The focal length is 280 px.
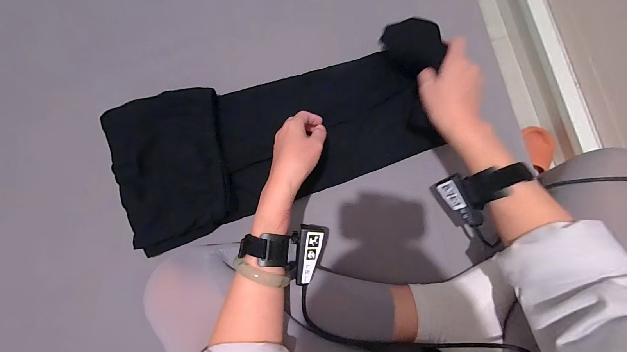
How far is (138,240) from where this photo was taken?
17.40 inches

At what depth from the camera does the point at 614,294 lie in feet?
0.79

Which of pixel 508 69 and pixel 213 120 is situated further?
pixel 508 69

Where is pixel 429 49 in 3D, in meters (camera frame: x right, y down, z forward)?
(0.180, -0.196, 0.444)

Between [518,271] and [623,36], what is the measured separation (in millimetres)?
822

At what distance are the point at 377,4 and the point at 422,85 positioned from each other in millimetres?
458

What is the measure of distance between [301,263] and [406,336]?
0.620 ft

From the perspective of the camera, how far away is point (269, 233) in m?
0.31

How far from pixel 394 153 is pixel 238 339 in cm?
33.6

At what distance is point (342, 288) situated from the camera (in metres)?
0.39

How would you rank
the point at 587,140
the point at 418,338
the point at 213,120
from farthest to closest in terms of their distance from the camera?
the point at 587,140 → the point at 213,120 → the point at 418,338

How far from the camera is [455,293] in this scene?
1.319 ft

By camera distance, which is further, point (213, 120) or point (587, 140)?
point (587, 140)

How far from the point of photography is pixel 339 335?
1.203 ft

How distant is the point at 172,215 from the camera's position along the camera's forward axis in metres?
0.45

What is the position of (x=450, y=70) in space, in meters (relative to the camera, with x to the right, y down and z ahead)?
(0.175, -0.135, 0.366)

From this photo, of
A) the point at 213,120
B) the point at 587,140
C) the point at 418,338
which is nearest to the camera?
the point at 418,338

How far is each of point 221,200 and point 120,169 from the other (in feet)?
0.60

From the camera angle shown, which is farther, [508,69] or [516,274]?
[508,69]

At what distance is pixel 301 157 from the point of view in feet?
1.10

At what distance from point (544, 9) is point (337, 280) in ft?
3.25

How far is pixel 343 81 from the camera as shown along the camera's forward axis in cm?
46.8

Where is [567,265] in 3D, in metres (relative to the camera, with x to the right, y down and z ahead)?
(0.238, 0.084, 0.268)
